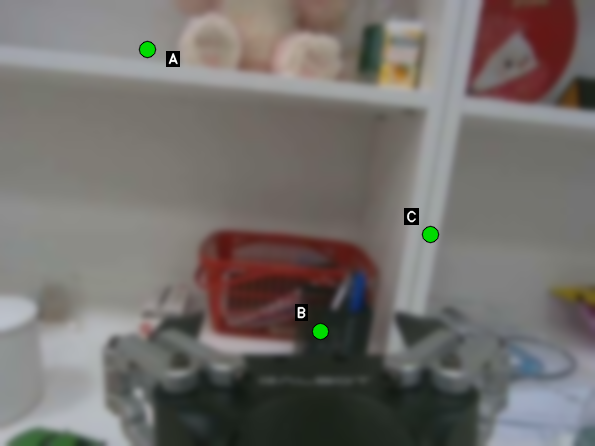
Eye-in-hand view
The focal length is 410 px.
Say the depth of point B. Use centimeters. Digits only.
43.8
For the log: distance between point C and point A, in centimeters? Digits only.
51.8
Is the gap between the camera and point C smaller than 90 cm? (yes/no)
Yes
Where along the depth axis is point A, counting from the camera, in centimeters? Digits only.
63.9
